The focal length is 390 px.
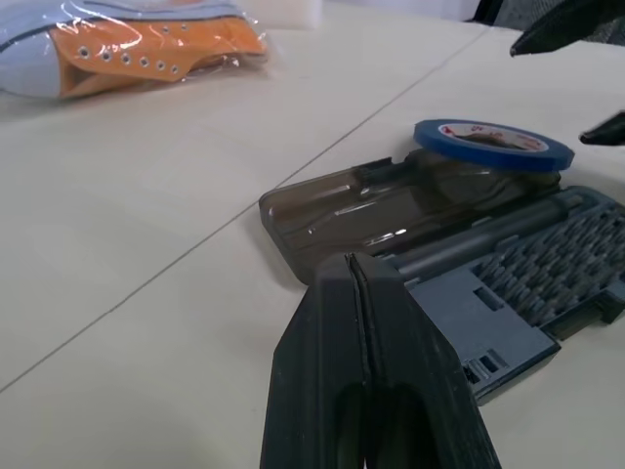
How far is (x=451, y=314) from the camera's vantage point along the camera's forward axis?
177 mm

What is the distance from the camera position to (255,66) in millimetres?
458

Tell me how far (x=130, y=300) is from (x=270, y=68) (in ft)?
1.151

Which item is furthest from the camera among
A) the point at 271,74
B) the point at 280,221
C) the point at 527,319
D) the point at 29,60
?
the point at 271,74

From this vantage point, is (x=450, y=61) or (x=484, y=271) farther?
(x=450, y=61)

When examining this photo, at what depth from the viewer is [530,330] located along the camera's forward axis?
168 millimetres

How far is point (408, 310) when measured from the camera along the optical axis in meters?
0.069

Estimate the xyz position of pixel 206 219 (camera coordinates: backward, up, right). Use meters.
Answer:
(-0.245, 0.011, -0.066)

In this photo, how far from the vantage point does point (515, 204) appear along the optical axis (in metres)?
0.241

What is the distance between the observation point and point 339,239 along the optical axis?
0.730 feet

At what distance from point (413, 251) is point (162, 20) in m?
0.337

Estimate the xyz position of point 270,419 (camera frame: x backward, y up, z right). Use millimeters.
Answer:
(-55, -26, -6)

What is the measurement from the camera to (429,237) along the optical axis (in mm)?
222

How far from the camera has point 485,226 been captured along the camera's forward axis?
0.713 feet

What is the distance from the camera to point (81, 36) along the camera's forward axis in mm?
328

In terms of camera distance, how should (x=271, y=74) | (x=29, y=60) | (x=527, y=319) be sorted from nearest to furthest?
(x=527, y=319) → (x=29, y=60) → (x=271, y=74)

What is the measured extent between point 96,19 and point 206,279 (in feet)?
0.910

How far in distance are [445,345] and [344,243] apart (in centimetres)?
15.5

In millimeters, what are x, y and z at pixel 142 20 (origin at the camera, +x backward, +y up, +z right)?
(-356, 202, -157)

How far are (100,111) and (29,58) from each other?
65 millimetres

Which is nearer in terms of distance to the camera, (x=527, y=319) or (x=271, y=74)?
(x=527, y=319)

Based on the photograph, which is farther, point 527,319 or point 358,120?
point 358,120

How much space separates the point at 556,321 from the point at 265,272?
0.144 meters
